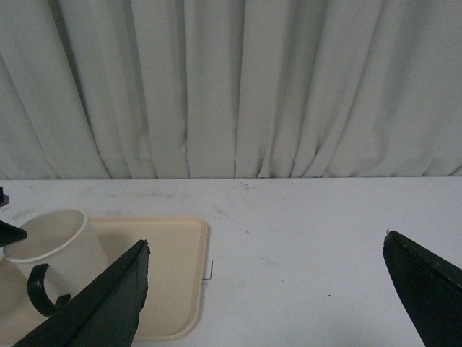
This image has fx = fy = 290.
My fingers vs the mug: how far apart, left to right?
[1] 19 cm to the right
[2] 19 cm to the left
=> 2
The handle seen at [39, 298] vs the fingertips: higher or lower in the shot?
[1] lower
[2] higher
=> 1
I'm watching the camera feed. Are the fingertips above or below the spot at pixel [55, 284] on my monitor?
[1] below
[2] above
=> 2
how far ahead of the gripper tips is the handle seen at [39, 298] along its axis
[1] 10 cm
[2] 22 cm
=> 1
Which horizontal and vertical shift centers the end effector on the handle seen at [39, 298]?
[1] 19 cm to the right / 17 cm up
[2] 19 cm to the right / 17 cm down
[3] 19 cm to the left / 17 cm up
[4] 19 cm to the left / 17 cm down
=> 4
